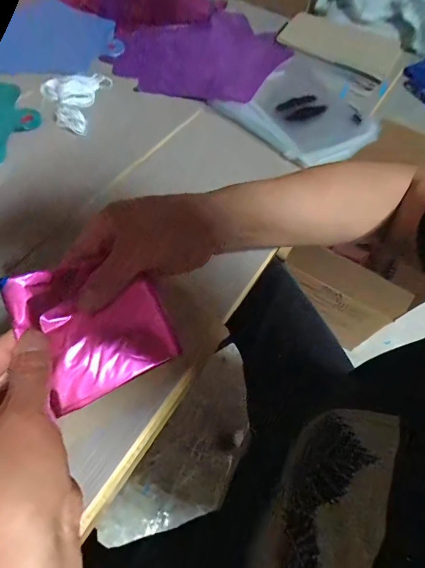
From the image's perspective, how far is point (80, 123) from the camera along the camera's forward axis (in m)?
0.417

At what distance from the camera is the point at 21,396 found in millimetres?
182

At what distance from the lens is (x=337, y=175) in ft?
1.041

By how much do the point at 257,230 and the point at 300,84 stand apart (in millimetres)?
341

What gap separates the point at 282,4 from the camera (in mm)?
675

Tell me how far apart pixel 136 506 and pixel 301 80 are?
99.4 cm

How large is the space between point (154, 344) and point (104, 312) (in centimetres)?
4.7

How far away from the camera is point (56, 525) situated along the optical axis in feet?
0.518

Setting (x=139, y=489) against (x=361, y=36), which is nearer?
(x=361, y=36)

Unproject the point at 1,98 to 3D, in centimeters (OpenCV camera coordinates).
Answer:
(-28.4, -24.9, 44.5)

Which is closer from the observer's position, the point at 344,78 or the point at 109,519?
the point at 344,78

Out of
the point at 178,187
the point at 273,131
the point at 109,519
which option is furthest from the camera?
the point at 109,519

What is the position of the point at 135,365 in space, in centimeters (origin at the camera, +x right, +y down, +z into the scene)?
(-5.6, 5.9, 24.2)

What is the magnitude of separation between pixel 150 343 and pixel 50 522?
0.130 meters

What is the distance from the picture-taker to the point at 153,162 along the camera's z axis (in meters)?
0.499

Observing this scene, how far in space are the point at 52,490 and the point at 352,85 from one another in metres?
0.623

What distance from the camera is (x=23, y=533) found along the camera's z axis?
15.0 cm

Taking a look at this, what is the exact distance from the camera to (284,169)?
1.422ft

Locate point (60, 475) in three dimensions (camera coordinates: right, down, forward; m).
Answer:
(-0.080, 0.100, 0.174)

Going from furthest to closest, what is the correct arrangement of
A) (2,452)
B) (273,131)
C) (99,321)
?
1. (273,131)
2. (99,321)
3. (2,452)

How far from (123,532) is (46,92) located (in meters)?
0.920

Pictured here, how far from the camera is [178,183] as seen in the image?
0.510 meters
